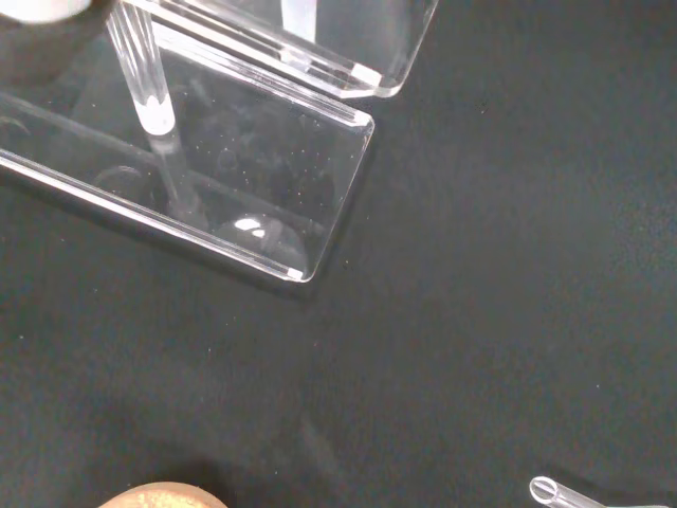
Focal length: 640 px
**Question:** How far does pixel (13, 37) lie from the point of view of this shot? Reply in plain English.
**Answer:** Somewhere near 32.1 cm.

**Question:** How far does pixel (297, 258) lie from the point of view of this shot? Reply in plain English.
**Answer:** Somewhere near 31.5 cm.

**Question:** How far does pixel (504, 347) lie from the point of view of this shot? Reply in plain English.
**Answer:** Somewhere near 32.0 cm.

**Question:** How far does pixel (148, 69) lie from the point of view of this shot? Reply in plain English.
**Answer:** Somewhere near 26.6 cm.

**Question:** How far does pixel (47, 237) lie from the point of view of this shot? Reply in plain English.
**Answer:** Somewhere near 30.3 cm.

**Question:** How far does pixel (270, 359) lie from the point of view of this shot? Reply in plain English.
**Answer:** Somewhere near 30.3 cm.

**Question:** Pixel (640, 333) to pixel (504, 347), how far? Reply in plain English.
**Answer:** Around 7.3 cm.

